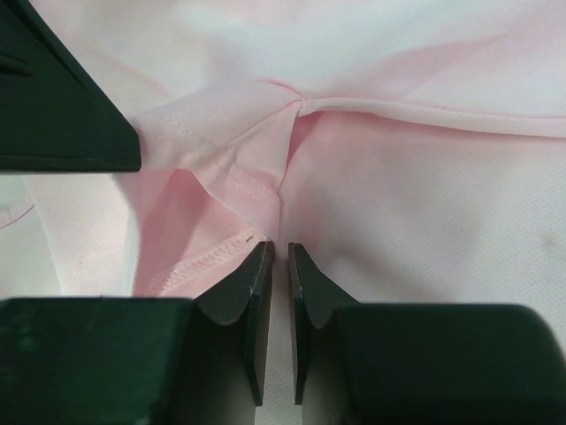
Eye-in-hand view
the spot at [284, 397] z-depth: 5.4 in.
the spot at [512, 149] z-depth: 5.4 in.
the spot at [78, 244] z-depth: 6.7 in.
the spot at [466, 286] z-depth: 5.2 in.
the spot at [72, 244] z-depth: 6.7 in.
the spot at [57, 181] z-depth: 7.0 in.
